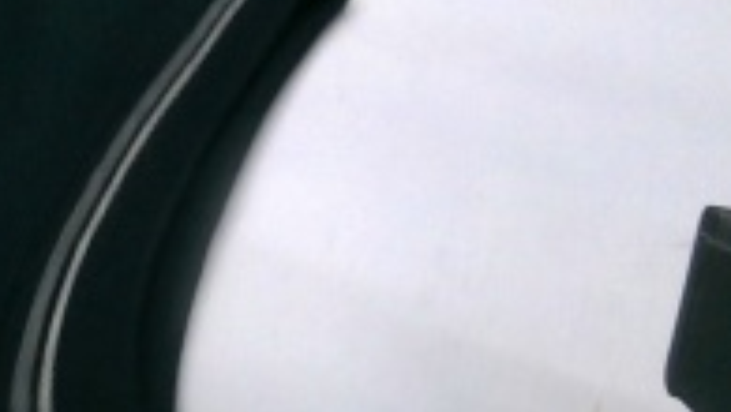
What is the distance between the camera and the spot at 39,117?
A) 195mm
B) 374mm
A

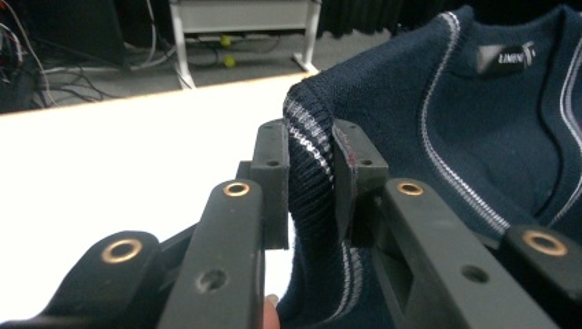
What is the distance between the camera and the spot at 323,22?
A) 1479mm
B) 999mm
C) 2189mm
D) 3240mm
C

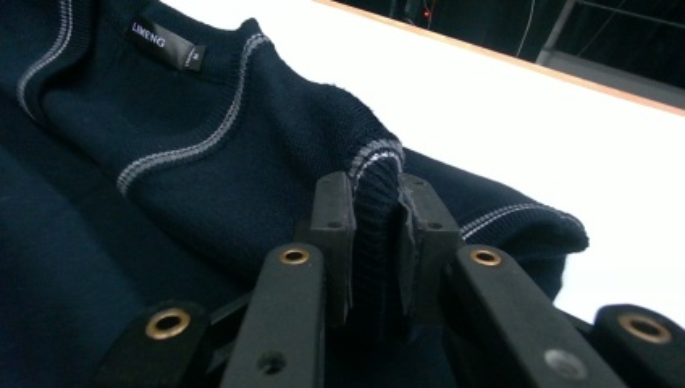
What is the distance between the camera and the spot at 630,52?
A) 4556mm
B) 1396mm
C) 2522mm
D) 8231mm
B

